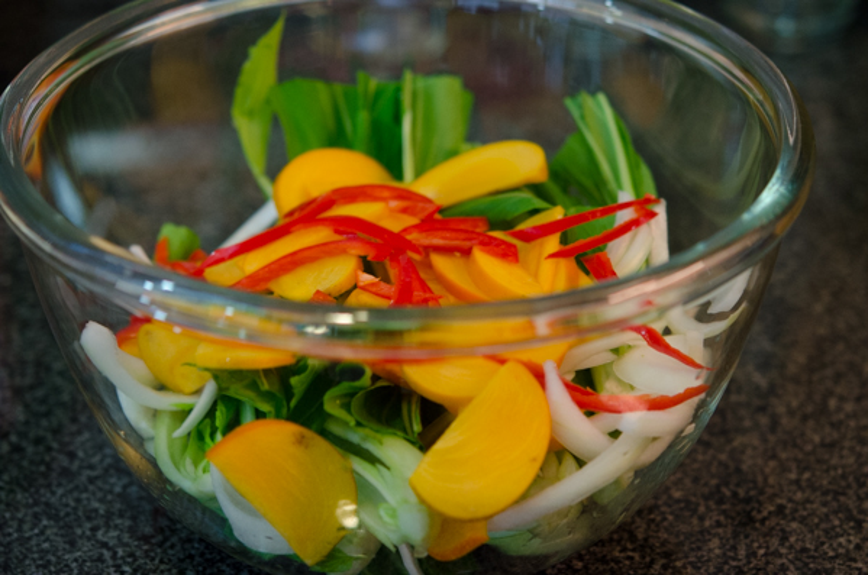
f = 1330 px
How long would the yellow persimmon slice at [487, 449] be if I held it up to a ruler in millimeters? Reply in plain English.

Around 43 millimetres long.

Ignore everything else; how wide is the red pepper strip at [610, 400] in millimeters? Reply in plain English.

Approximately 5 millimetres.

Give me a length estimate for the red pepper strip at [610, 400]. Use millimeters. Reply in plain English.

It comes to about 58 millimetres.

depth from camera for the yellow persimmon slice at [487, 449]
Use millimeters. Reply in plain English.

Maybe 348 millimetres.

